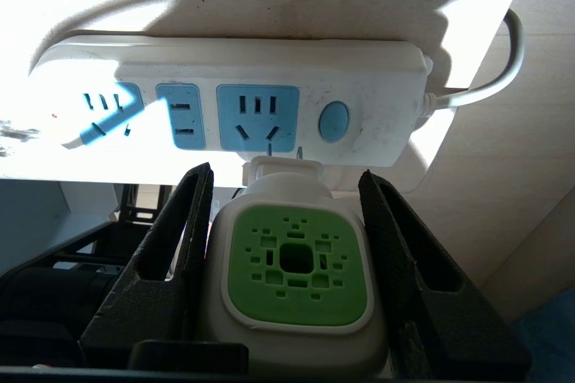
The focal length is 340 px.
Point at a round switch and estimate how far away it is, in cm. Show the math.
Pixel: (334, 121)
Opposite edges: (333, 101), (333, 142)
Size in pixels = 142 - 101 = 41 px
Physical size ≈ 1.9 cm
Distance = focal length * physical size / size in pixels = 340 * 1.9 / 41 = 15.8 cm
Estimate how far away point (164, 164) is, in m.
0.200
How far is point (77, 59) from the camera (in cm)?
14.0
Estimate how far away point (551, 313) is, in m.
1.190
